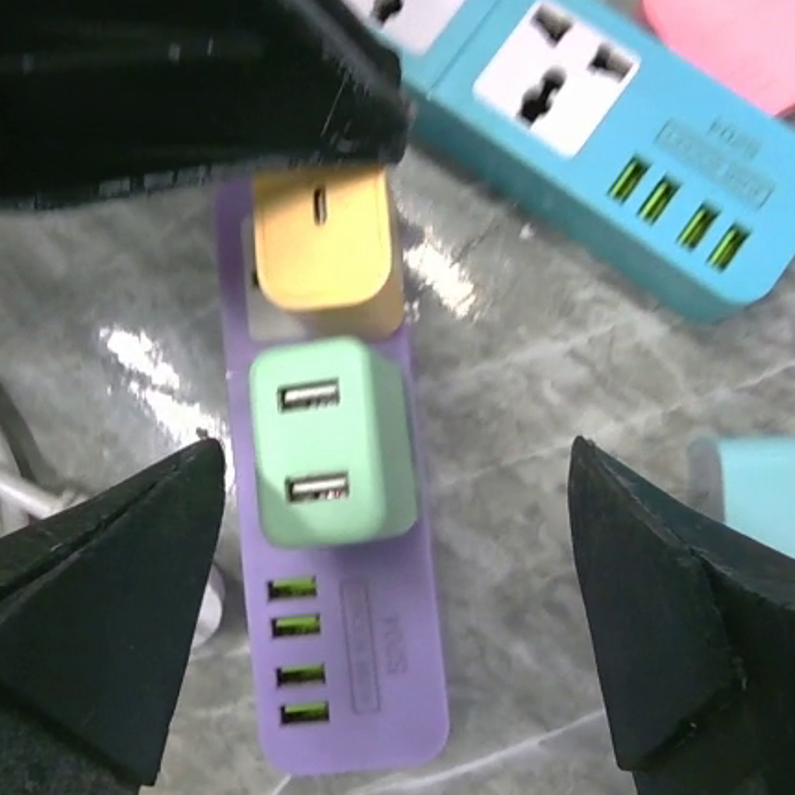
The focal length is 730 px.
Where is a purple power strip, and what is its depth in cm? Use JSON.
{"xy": [385, 686], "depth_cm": 18.2}
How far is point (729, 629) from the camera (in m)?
0.07
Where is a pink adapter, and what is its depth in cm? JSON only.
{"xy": [782, 13], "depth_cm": 20.7}
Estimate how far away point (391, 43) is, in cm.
19.7
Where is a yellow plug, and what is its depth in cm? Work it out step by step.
Pixel: (326, 244)
Edge pixels: (255, 260), (399, 250)
Size in pixels = √((399 − 255)² + (260 − 250)²) = 144 px
Real size ≈ 2.9 cm
Depth = focal length × real size / size in pixels = 730 × 2.9 / 144 = 14.7 cm
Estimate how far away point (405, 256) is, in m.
0.22
